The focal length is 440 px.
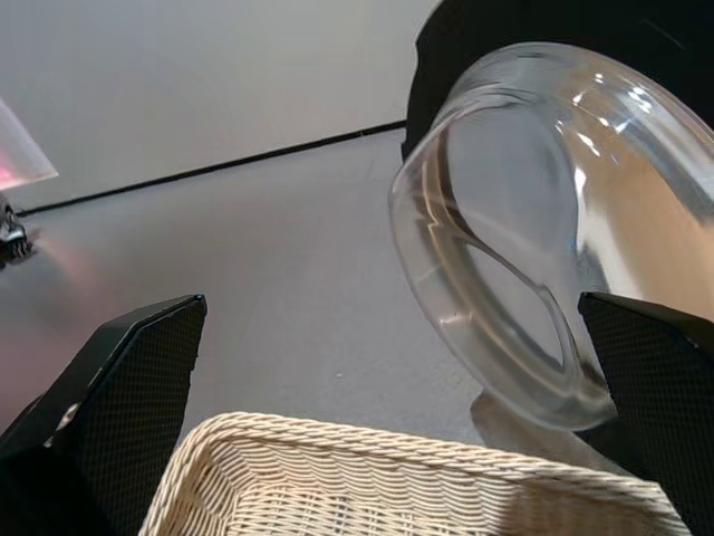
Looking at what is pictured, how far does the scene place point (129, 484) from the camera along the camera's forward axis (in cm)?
7.1

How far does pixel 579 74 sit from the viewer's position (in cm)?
20.8

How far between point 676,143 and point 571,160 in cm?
5.2

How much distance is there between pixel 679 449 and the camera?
7.5cm

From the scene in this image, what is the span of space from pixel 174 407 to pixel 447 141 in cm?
28.9

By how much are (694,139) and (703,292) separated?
6.9 cm

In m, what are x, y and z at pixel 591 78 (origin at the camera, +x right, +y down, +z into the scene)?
(0.112, -0.089, 0.204)

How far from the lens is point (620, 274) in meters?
0.225

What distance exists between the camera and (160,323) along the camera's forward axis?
0.083m

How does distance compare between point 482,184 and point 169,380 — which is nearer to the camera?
point 169,380

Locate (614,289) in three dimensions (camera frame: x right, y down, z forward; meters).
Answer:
(0.137, 0.012, 0.229)

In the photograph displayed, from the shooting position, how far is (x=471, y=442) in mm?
612

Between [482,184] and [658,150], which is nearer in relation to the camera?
[658,150]

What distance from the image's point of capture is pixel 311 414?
726mm

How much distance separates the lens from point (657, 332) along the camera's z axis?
7.9 cm

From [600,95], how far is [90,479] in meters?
0.236

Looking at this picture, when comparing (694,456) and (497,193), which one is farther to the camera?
(497,193)
